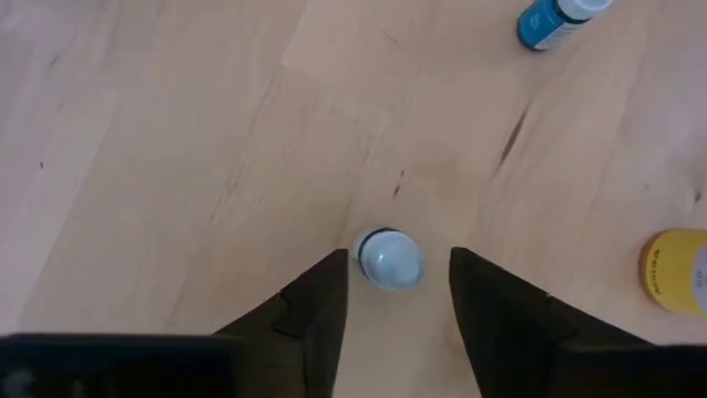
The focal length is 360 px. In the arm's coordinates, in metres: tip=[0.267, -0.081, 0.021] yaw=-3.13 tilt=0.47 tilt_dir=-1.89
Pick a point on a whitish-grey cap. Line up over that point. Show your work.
Whitish-grey cap: pixel (386, 258)
Going straight down, the gripper lands at: (383, 263)
Gap right in the image: about 0.001 m
Gap up in the image: about 0.002 m
Image right, in the arm's axes = (cos(yaw), sin(yaw)) = (cos(-3.13), sin(-3.13)) = (-1.000, -0.012)
Image up, in the arm's axes = (-sin(yaw), cos(yaw)) = (0.012, -1.000)
Move = gap right * image right + gap up * image up = 0.001 * (-1.000, -0.012) + 0.002 * (0.012, -1.000) = (-0.001, -0.002) m
Target = tip + move = (0.267, -0.081) + (-0.001, -0.002) = (0.266, -0.083) m
Length of the move = sqrt((-0.001)^2 + (-0.002)^2) = 0.002 m
Lined up already (within 0.02 m)? 0.002 < 0.02, so yes
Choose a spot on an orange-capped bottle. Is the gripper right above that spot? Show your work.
Orange-capped bottle: pixel (675, 271)
Going straight down, the gripper lands at: (383, 263)
Gap right in the image: about 0.117 m
Gap up in the image: about -0.005 m
Image right, in the arm's axes = (cos(yaw), sin(yaw)) = (cos(-3.13), sin(-3.13)) = (-1.000, -0.012)
Image up, in the arm's axes = (-sin(yaw), cos(yaw)) = (0.012, -1.000)
Move = gap right * image right + gap up * image up = 0.117 * (-1.000, -0.012) + (-0.005) * (0.012, -1.000) = (-0.117, 0.004) m
Target = tip + move = (0.267, -0.081) + (-0.117, 0.004) = (0.150, -0.077) m
Length of the move = sqrt((-0.117)^2 + 0.004^2) = 0.117 m
Lined up (within 0.02 m)? 0.117 >= 0.02, so no
